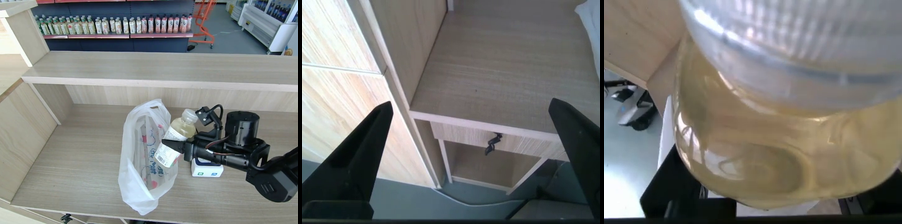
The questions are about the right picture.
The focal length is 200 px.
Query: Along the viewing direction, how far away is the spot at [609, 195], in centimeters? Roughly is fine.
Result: 173 cm
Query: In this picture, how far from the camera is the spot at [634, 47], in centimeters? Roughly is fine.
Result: 50 cm
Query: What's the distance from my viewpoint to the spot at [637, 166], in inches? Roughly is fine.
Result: 67 in
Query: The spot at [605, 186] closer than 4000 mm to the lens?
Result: yes
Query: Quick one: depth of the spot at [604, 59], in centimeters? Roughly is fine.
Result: 48 cm
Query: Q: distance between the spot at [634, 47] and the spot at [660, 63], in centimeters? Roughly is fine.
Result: 8 cm
